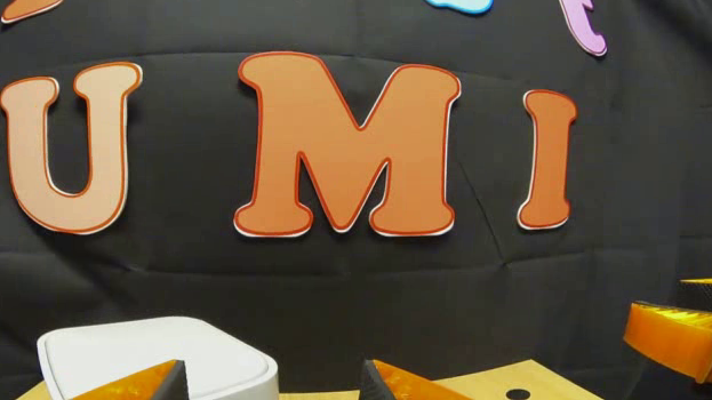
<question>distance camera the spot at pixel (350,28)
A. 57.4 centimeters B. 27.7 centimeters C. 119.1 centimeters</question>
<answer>A.</answer>
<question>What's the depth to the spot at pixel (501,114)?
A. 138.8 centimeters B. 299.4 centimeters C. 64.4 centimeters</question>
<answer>C.</answer>
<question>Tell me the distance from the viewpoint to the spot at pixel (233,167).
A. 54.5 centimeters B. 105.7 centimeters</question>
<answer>A.</answer>
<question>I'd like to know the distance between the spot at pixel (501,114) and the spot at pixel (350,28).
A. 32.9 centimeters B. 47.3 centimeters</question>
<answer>A.</answer>
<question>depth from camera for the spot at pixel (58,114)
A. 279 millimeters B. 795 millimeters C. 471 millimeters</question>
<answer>C.</answer>
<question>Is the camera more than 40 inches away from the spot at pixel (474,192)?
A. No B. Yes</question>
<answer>A.</answer>
